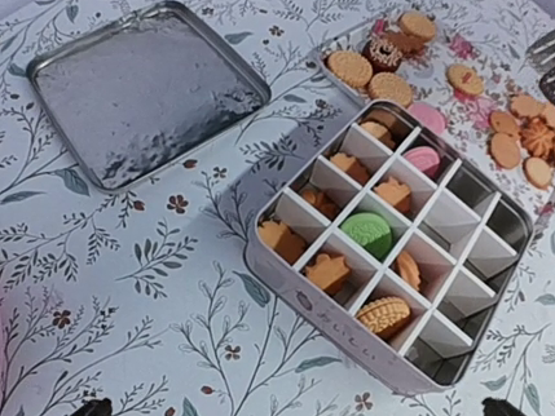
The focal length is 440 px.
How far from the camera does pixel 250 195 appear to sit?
362mm

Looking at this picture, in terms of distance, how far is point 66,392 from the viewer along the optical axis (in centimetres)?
26.6

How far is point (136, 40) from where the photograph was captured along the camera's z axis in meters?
0.414

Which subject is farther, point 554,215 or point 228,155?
point 554,215

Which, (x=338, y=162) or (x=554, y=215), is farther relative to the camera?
(x=554, y=215)

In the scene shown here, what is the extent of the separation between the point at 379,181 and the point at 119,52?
0.281 meters

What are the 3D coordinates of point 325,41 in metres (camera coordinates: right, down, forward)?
(0.052, -0.185, 0.465)

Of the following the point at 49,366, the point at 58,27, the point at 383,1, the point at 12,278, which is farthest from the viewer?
the point at 383,1

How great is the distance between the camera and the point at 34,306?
11.34 inches

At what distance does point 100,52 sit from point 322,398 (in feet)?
1.229

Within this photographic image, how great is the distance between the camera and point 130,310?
302mm

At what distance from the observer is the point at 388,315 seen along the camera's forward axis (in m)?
0.288

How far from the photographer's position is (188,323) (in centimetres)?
30.6

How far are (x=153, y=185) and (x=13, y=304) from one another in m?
0.147

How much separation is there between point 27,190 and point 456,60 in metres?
0.489

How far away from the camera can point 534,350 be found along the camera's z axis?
34.0 cm

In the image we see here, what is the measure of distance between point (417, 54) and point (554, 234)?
25.8 cm

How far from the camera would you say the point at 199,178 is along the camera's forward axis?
0.361m

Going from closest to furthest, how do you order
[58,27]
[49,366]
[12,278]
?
[49,366], [12,278], [58,27]

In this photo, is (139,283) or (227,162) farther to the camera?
(227,162)

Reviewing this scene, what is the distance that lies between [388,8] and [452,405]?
0.469 m

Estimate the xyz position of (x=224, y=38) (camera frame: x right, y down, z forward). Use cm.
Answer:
(-5.7, -17.9, 44.0)

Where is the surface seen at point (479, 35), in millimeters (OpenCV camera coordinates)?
(280, -242, 539)
